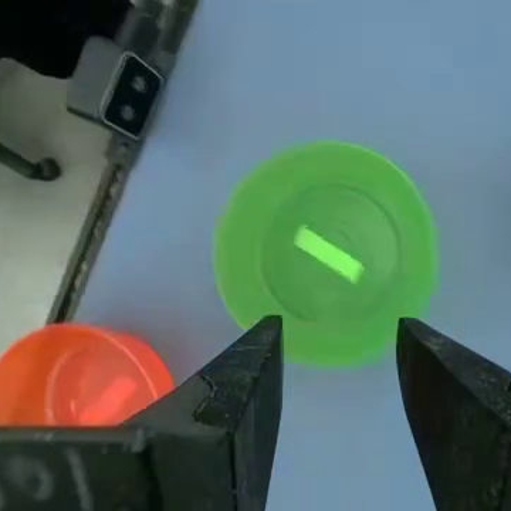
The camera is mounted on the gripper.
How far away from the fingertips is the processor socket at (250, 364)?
I can't tell, because I don't see any processor socket.
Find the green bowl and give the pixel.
(327, 321)
